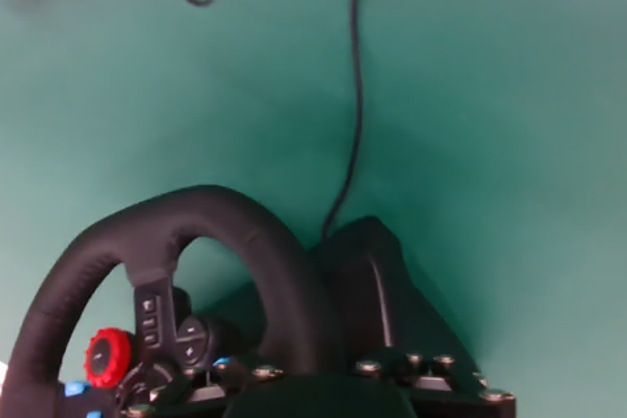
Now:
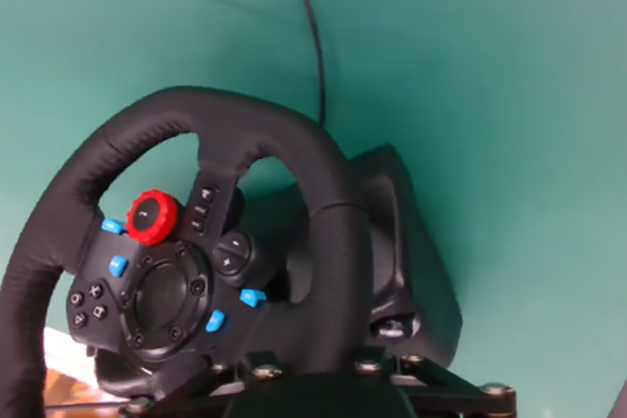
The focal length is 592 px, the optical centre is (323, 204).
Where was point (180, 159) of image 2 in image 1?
[216, 255]
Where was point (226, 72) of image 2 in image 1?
[284, 189]
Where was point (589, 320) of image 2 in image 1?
out of view
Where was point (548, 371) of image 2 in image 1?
out of view
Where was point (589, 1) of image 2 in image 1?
out of view
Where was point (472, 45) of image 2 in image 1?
[548, 226]
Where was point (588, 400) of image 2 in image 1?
out of view
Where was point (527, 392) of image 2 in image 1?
out of view
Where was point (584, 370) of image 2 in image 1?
out of view
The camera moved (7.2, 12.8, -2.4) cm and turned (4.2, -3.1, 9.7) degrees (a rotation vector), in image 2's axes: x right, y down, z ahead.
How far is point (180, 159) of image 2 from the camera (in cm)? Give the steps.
In image 1: (216, 255)
Lens distortion: small
With the camera's turn undone = (216, 255) rotated by (-4.2, 3.1, -9.7) degrees = (262, 313)
Shift in y = 313 - 159 = 154 px
Pixels from centre = 313 - 204 = 109 px
Depth = (focal length × move down - pixels from centre × move ahead) / shift = (592 × 12.8 - 109 × (-2.4)) / 154 = (7577.6 - (-261.6)) / 154 = 7839.2 / 154 = 50.9 cm
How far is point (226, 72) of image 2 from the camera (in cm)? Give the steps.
In image 1: (284, 189)
Lens distortion: small
With the camera's turn undone = (284, 189) rotated by (-4.2, 3.1, -9.7) degrees = (318, 236)
Shift in y = 236 - 72 = 164 px
Pixels from centre = 236 - 204 = 32 px
Depth = (focal length × move down - pixels from centre × move ahead) / shift = (592 × 12.8 - 32 × (-2.4)) / 164 = (7577.6 - (-76.8)) / 164 = 7654.4 / 164 = 46.7 cm
